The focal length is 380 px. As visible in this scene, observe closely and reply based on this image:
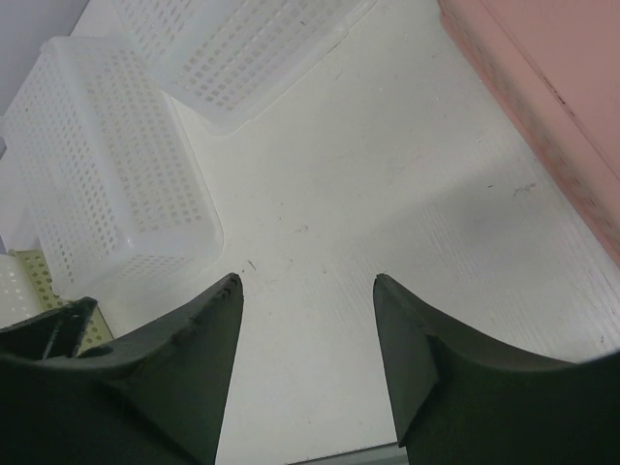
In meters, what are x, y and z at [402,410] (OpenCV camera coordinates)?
(0.025, 0.048, 0.103)

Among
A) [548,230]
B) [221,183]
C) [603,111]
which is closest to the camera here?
[603,111]

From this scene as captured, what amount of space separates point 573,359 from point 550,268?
7.3 centimetres

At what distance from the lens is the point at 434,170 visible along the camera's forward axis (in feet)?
1.07

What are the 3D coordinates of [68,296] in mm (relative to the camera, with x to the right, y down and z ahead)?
(-315, 80, 483)

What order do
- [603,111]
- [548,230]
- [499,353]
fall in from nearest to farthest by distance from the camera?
1. [499,353]
2. [603,111]
3. [548,230]

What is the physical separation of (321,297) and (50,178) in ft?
1.20

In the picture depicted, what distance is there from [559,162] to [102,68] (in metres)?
0.47

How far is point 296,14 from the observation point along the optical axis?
332mm

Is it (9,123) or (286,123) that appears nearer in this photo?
(286,123)

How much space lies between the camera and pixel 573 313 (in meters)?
0.28

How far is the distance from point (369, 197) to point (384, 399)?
0.667ft

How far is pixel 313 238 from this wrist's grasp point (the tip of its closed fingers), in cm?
25.0

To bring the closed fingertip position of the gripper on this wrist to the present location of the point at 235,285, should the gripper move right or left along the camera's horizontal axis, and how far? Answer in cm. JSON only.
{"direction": "left", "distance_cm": 2.5}

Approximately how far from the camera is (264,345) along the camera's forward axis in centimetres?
45.0

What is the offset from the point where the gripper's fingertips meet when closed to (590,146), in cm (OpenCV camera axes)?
(15.4, -6.6, 5.4)

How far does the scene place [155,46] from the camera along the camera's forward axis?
344mm

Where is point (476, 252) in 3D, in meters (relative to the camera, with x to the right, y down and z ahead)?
(0.139, 0.014, 0.317)

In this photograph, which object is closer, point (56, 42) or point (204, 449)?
point (204, 449)

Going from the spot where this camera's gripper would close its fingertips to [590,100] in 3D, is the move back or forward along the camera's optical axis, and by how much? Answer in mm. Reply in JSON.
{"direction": "forward", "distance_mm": 51}

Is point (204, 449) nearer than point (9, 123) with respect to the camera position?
Yes

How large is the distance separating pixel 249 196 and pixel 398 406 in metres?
0.35

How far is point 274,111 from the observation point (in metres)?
0.41

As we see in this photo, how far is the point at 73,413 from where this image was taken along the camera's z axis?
0.160 feet

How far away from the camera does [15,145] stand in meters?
0.51

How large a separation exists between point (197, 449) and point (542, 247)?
29.2 centimetres

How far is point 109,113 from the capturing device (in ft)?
1.37
